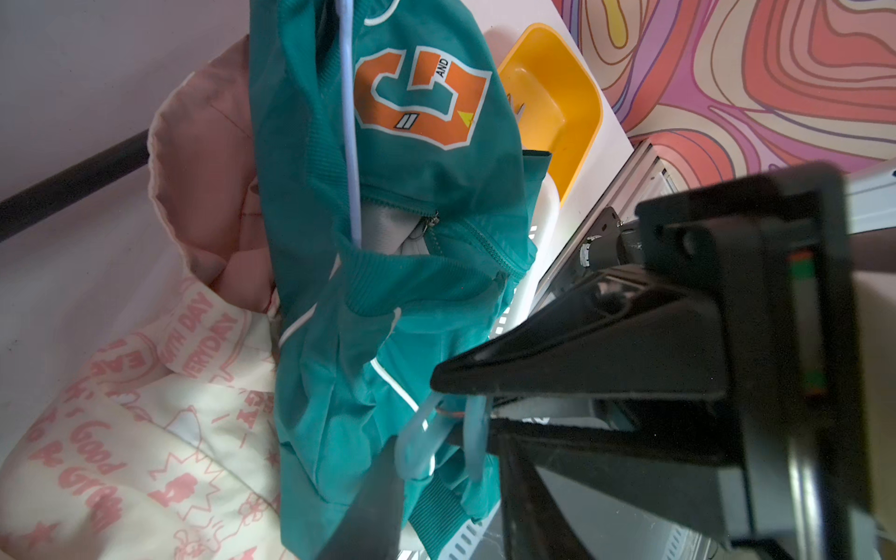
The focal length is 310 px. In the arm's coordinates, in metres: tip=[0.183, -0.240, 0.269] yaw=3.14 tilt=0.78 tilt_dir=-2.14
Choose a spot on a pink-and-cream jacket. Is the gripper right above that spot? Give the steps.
Pink-and-cream jacket: pixel (145, 437)
Spot straight below the gripper: (376, 399)
Error right in the image ≈ -0.099 m
Error up in the image ≈ -0.010 m
Image right, in the arm's axes = (cos(yaw), sin(yaw)) = (cos(3.14), sin(3.14)) = (-1.000, 0.002)
Image up, in the arm's axes = (-sin(yaw), cos(yaw)) = (-0.002, -1.000)
Move = error right × image right + error up × image up = -0.099 × (-1.000, 0.002) + (-0.010) × (-0.002, -1.000) = (0.099, 0.010) m
Goal = tip + move = (0.183, -0.240) + (0.099, 0.010) = (0.282, -0.230) m
Length of the move = √(0.099² + 0.010²) = 0.100 m
Lined up (within 0.02 m)? 0.100 ≥ 0.02, so no
